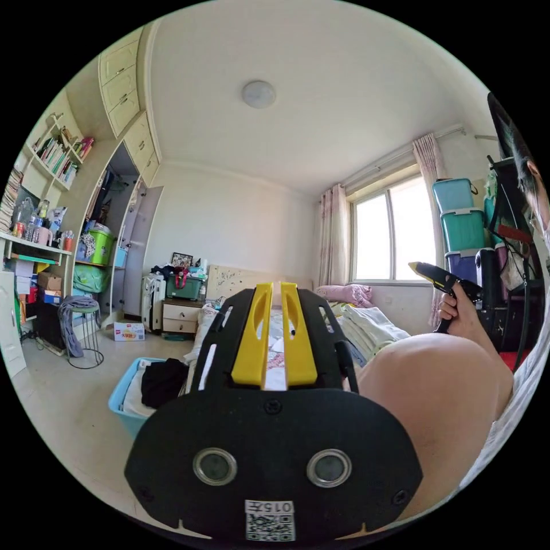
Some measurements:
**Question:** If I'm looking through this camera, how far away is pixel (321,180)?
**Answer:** The range from the camera to pixel (321,180) is 3.08 m.

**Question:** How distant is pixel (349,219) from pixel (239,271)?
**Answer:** Straight-line distance, pixel (239,271) to pixel (349,219): 2.55 m.

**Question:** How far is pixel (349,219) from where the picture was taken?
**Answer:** As far as I can tell, pixel (349,219) is 3.09 m from the camera.

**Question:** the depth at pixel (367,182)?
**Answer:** Pixel (367,182) sits 2.48 m from the camera.

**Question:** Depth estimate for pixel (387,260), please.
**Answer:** The distance between the lens and pixel (387,260) is 2.33 m.

